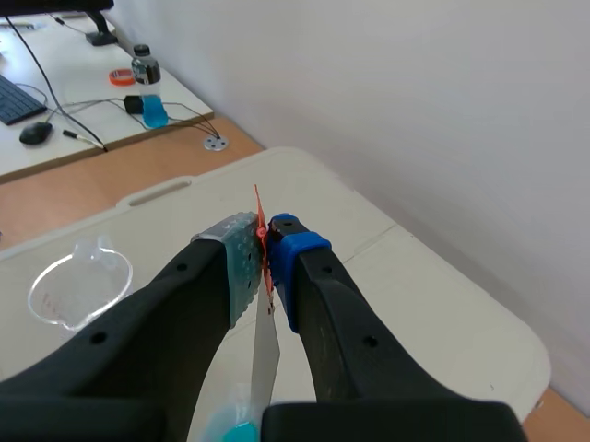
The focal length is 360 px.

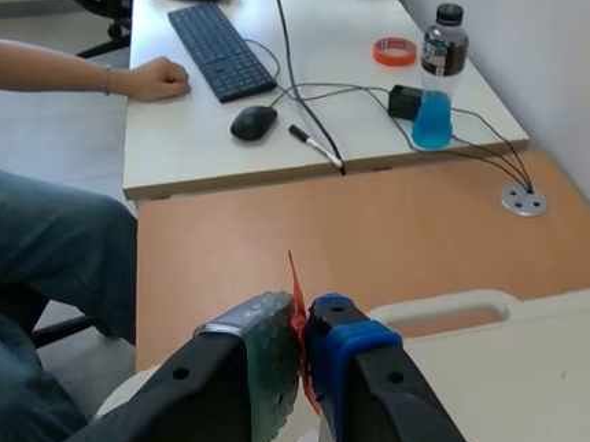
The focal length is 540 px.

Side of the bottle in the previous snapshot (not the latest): left.
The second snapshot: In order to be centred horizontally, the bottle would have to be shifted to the left.
